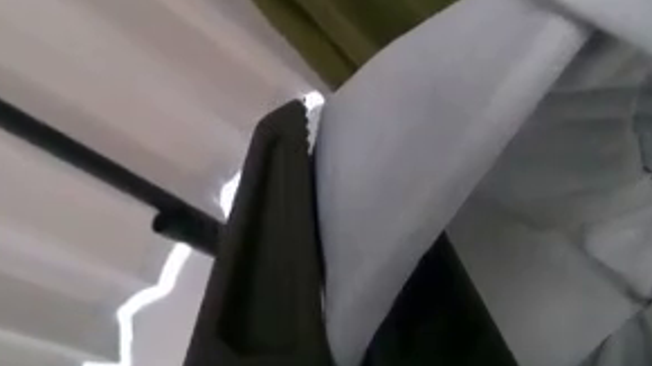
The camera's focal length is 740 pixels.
<question>Is the surface at (120, 7) or is the surface at (21, 284) the farther one from the camera?</question>
<answer>the surface at (21, 284)</answer>
<question>Relative to the camera, is the surface at (327, 59) farther off than the surface at (151, 86)? Reply YES or NO.</question>
<answer>NO</answer>
<question>please estimate depth for the surface at (336, 7)</question>
<answer>0.77 m</answer>
<question>The surface at (327, 59) from the surface at (21, 284), distance?</question>
<answer>0.97 m</answer>
<question>I'd like to know the distance between the surface at (151, 86) and the surface at (120, 7).</question>
<answer>0.19 m</answer>
